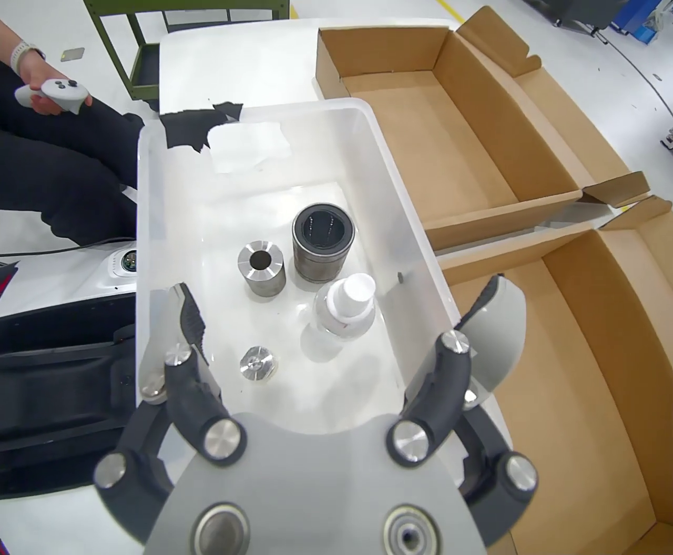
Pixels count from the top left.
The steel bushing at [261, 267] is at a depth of 0.223 m.
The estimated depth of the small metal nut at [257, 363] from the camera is 0.187 m.
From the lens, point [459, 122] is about 0.362 m away.
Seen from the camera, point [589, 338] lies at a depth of 0.252 m.
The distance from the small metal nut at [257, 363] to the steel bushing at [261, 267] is 0.081 m.
